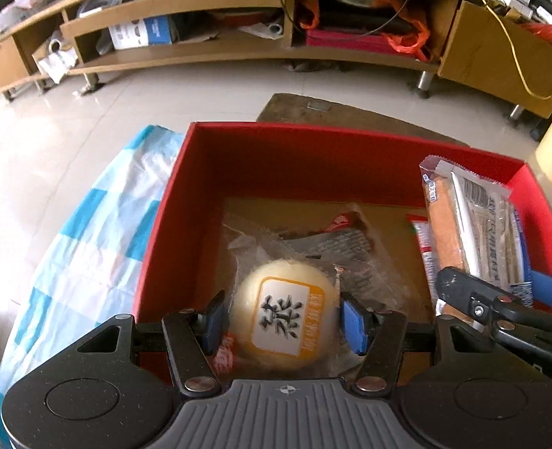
How far is it from the spot at pixel column 452, row 20 over to the shared red box near column 358, row 163? A rough figure will do. Tell me briefly.
Answer: Somewhere around 655 mm.
Is the spot at pixel column 406, row 261 at less than 100 mm from the camera?
Answer: no
Is the spot at pixel column 385, row 0 nearer to the point the photo was taken from than the shared red box near column 358, row 163?
Answer: no
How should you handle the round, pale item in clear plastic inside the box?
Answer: Grip it gently around its sides so you don't crush it or tear the wrapping.
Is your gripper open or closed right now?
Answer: It looks open.
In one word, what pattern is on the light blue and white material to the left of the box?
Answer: Stripes
